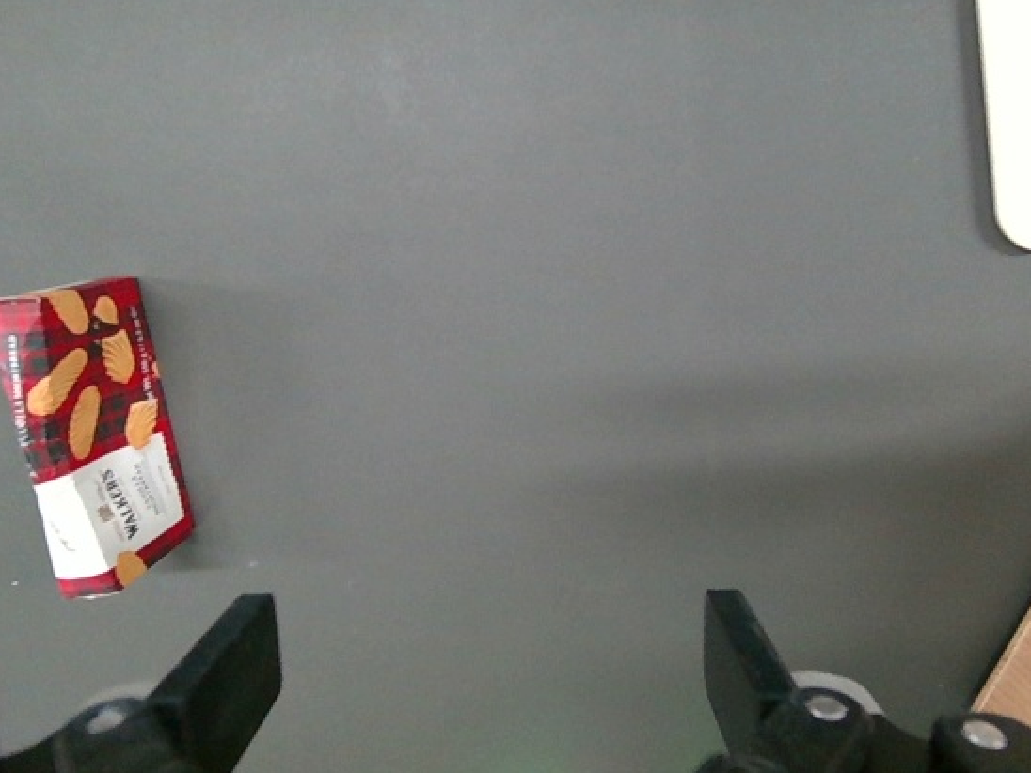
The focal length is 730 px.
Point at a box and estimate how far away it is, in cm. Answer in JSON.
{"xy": [72, 347], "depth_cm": 49.0}
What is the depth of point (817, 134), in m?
0.508
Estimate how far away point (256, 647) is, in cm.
13.8
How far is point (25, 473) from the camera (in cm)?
59.9
